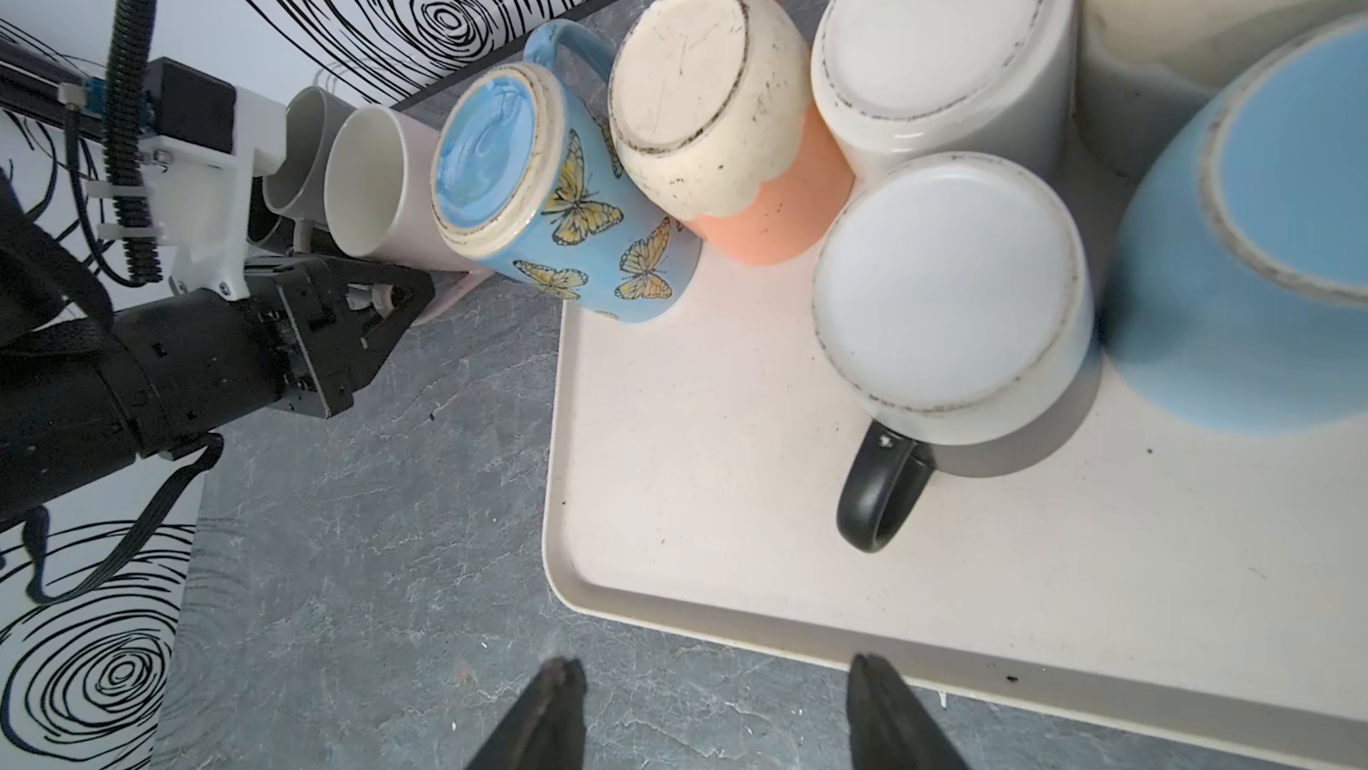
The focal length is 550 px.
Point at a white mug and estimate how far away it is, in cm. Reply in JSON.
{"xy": [944, 38], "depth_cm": 17.4}
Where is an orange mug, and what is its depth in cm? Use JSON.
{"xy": [729, 149], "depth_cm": 20.5}
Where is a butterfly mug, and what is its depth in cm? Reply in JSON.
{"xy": [542, 207], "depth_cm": 22.2}
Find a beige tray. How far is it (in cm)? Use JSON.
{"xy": [1269, 600], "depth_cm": 17.3}
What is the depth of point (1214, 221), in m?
0.116
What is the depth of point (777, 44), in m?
0.201
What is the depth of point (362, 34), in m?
0.502
